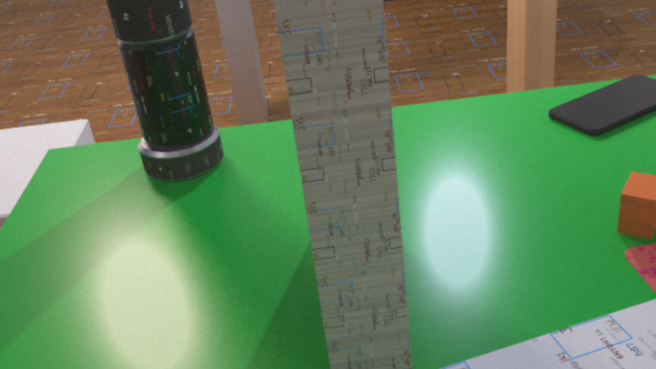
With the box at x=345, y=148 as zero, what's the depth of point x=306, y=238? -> Point x=306, y=238 is farther by 24.2 cm.
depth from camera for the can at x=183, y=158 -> Close to 75.3 cm.
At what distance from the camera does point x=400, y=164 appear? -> Close to 74.8 cm.
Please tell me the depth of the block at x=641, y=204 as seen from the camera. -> Depth: 58.5 cm.
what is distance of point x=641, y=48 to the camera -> Its depth is about 245.9 cm.
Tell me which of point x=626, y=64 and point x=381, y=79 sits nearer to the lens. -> Closer: point x=381, y=79
